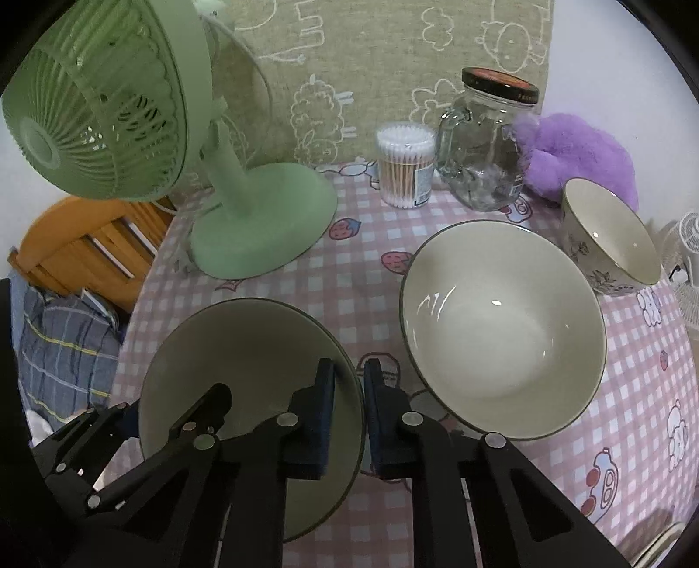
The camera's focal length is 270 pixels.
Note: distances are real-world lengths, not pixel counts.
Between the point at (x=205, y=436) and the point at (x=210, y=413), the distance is 5.4 cm.
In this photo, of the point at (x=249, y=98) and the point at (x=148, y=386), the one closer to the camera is the point at (x=148, y=386).
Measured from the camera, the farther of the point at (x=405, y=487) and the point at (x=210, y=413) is the point at (x=405, y=487).
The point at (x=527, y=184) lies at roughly 23.4 cm from the camera.
